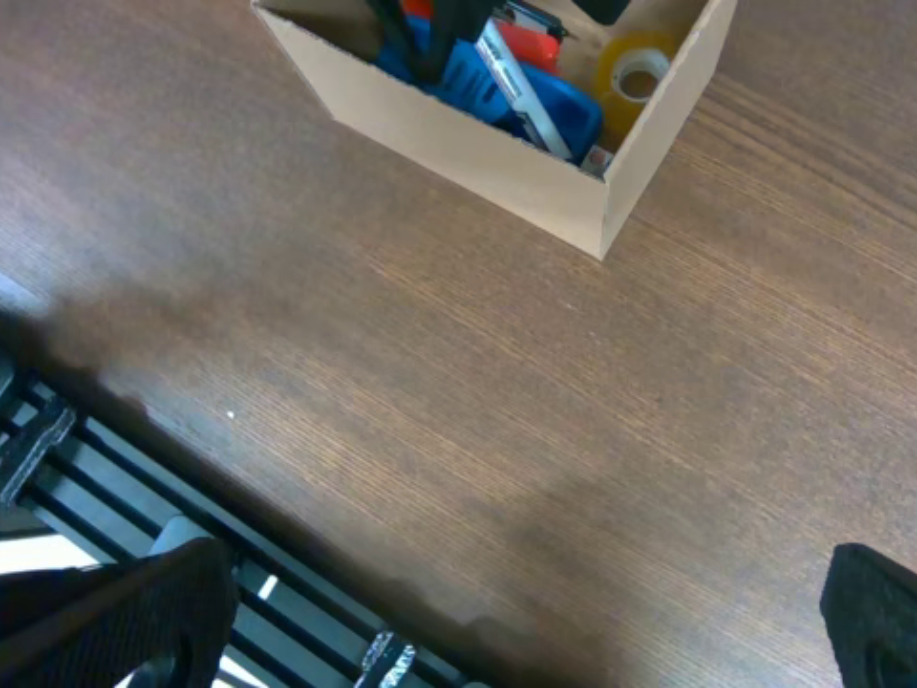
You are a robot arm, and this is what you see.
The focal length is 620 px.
<question>Is the yellow tape roll sitting left or right of the fingertips?</question>
<answer>right</answer>
<question>remaining TCP advance to the yellow tape roll? [metres] Number only.</question>
<answer>0.324</answer>
